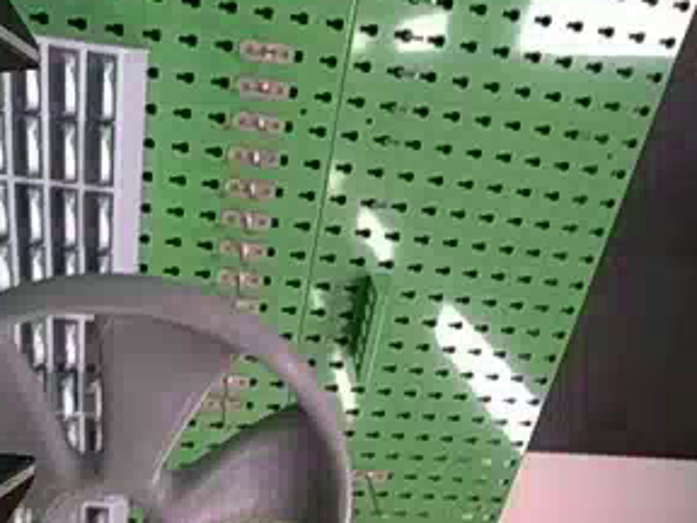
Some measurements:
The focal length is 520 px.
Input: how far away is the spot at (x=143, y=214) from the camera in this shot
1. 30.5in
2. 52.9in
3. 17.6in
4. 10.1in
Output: 1
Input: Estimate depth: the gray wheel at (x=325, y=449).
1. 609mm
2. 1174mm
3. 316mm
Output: 3
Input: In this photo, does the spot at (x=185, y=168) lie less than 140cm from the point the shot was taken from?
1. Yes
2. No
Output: 1
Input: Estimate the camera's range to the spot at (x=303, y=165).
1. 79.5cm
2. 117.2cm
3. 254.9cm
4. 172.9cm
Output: 1
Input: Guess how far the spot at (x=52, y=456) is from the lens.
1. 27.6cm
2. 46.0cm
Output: 1
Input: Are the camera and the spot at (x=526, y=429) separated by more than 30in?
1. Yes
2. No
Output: 1
